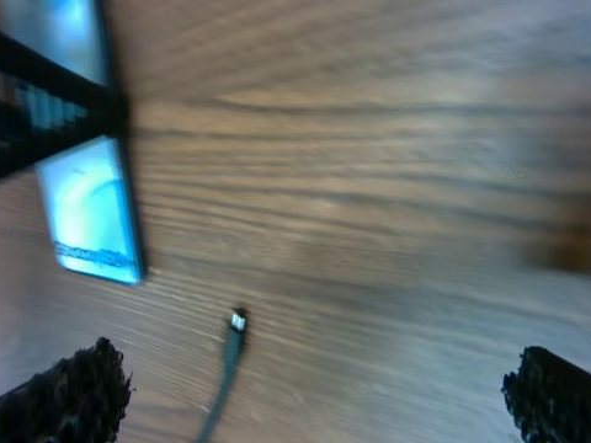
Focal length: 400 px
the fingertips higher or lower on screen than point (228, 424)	higher
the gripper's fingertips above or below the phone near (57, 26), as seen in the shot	below
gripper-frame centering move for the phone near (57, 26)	left by 13.5 centimeters, up by 7.7 centimeters
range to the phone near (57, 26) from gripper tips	21.4 centimeters
